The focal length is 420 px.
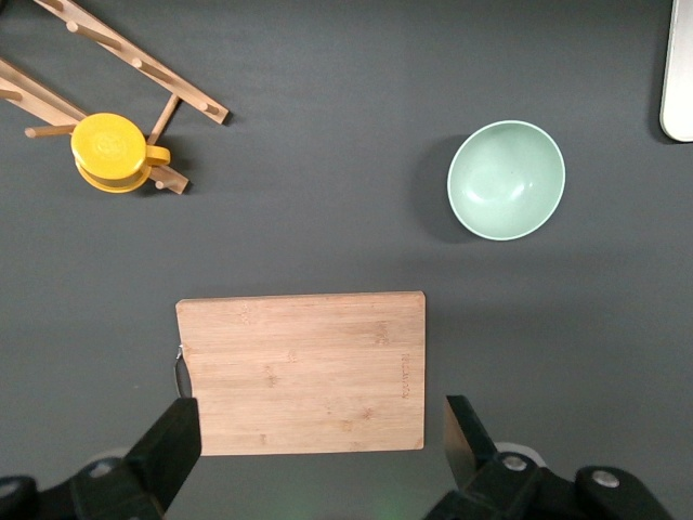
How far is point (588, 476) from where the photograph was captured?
9.8cm

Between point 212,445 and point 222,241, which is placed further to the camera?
point 212,445

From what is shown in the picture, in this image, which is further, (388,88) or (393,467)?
(393,467)

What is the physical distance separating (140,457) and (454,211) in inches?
17.06

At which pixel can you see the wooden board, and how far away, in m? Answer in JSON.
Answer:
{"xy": [304, 369], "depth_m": 0.580}

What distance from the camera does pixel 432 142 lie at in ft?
1.701

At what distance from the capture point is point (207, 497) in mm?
647

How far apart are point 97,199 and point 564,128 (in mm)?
595

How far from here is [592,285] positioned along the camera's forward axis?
0.564 metres

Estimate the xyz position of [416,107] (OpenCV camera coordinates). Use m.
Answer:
(0.081, -0.191, 0.509)

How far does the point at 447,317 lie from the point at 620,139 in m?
0.312

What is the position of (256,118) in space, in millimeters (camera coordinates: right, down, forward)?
(-114, -178, 511)

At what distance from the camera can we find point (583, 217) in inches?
21.34

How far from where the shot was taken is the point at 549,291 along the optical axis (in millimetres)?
566

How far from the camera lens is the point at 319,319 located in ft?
1.841

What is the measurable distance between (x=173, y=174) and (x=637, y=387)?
698mm

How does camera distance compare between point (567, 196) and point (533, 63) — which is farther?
point (567, 196)

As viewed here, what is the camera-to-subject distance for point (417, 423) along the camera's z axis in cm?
60.2
